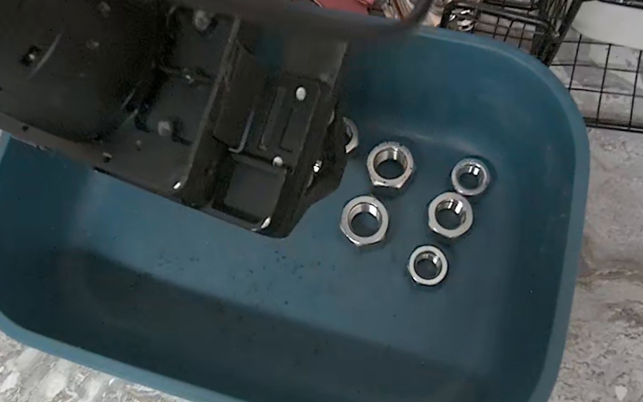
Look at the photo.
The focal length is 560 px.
the spot at (57, 238) depth (from camera): 0.29 m
the spot at (57, 238)–the spot at (487, 7) distance: 0.25 m
the spot at (65, 82) range from camera: 0.14 m
